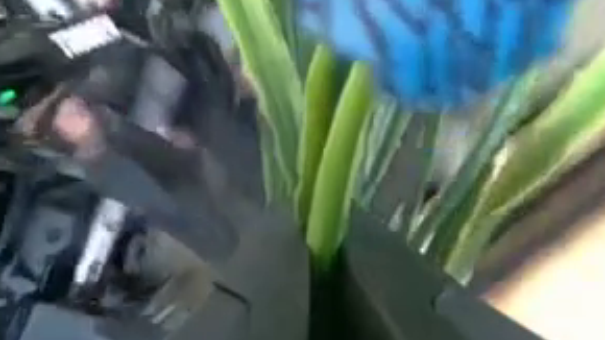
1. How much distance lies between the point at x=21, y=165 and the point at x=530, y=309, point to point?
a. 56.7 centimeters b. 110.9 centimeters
a
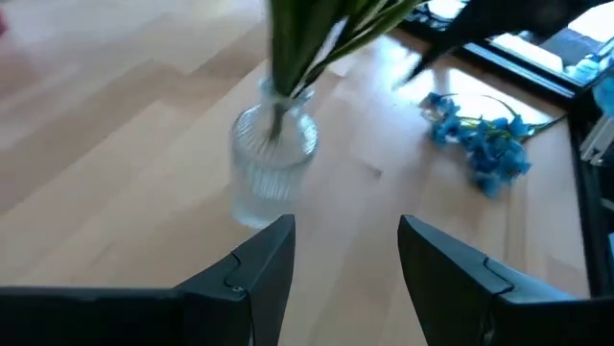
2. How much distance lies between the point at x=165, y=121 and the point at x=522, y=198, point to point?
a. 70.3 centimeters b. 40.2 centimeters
b
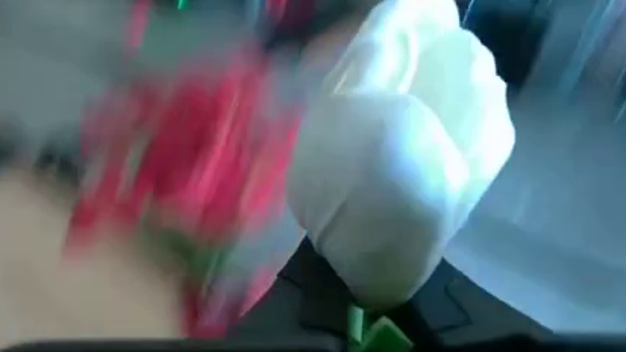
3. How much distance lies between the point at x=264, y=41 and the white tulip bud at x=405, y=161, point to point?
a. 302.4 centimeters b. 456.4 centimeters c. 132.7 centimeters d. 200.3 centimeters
a
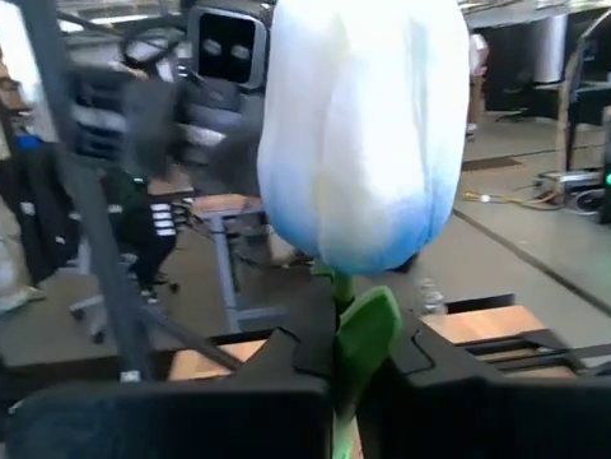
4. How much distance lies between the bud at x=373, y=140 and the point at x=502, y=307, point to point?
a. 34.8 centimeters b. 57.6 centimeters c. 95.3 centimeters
c
